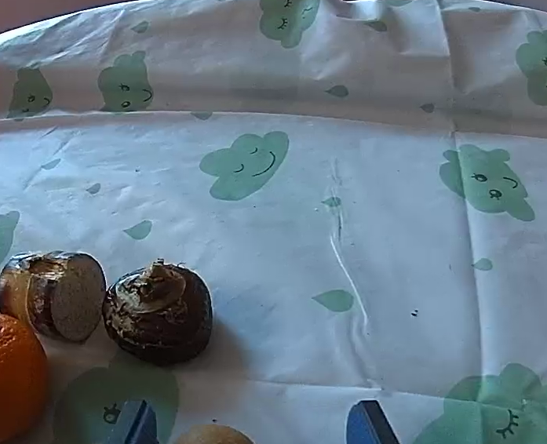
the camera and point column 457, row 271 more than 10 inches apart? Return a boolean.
False
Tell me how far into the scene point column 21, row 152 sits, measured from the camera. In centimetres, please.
~29.7 centimetres
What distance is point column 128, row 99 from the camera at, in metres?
~0.323 metres
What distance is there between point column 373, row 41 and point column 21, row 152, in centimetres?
~24.2 centimetres
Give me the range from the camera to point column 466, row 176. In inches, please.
~9.0 inches
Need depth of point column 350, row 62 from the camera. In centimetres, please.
~28.3 centimetres
